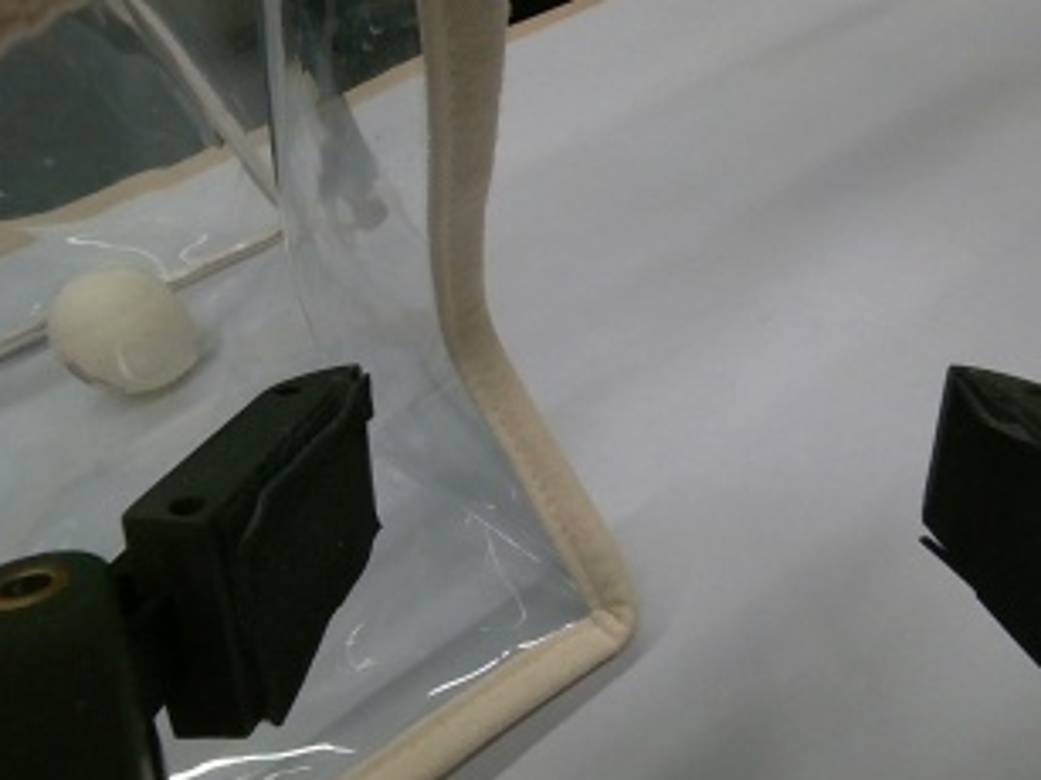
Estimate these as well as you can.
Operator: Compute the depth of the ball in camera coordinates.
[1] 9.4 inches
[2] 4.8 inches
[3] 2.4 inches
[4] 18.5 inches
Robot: 1
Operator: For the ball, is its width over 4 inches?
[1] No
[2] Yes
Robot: 1
